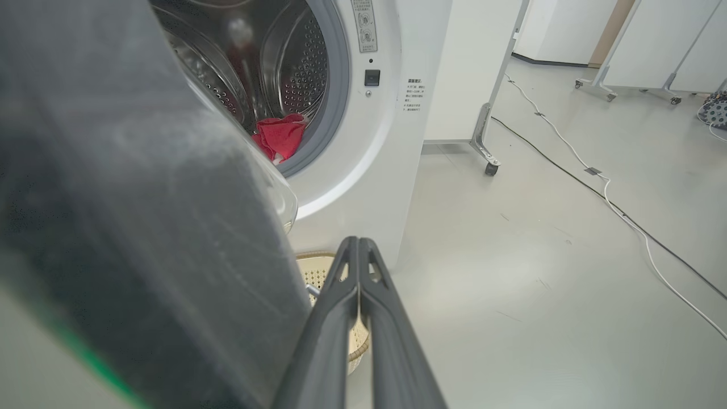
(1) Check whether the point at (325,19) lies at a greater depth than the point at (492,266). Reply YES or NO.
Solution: NO.
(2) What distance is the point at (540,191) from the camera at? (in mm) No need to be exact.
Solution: 1037
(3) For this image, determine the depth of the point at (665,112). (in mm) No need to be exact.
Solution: 2109
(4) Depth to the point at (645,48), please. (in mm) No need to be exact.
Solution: 2139
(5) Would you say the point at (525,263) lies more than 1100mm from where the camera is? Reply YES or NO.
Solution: NO.
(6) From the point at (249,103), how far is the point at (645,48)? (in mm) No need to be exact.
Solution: 3277
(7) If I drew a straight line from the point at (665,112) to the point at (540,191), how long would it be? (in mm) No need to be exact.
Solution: 2260
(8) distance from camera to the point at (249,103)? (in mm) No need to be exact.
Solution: 638
